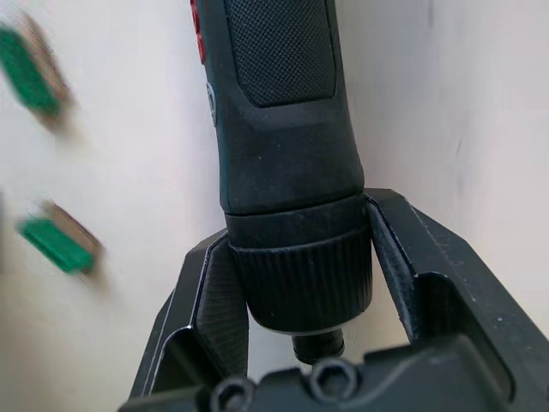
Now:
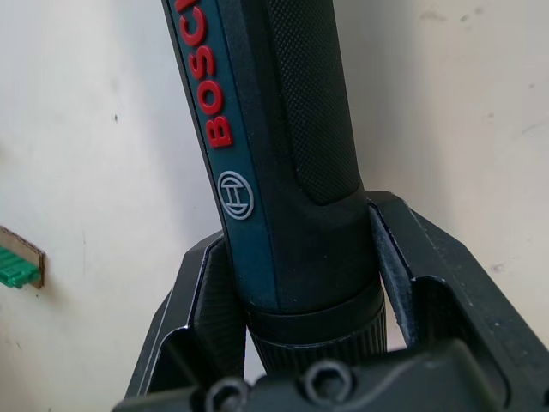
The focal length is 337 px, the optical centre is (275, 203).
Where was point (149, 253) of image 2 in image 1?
hidden
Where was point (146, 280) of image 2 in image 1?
hidden
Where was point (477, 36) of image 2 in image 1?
out of view
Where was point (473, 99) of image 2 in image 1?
out of view
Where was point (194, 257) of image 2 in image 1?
on the gripper
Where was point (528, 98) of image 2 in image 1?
out of view
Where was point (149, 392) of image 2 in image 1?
on the gripper
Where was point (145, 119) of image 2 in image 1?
hidden
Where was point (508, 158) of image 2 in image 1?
out of view
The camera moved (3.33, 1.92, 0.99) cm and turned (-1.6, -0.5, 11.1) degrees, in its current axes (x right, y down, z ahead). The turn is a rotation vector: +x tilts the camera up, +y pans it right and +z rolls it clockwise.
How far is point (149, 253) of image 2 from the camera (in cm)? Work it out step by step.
In image 1: hidden, so can't triangulate
Estimated depth ≈ 14.0 cm
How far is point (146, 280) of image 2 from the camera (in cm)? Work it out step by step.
In image 1: hidden, so can't triangulate
Estimated depth ≈ 14.4 cm
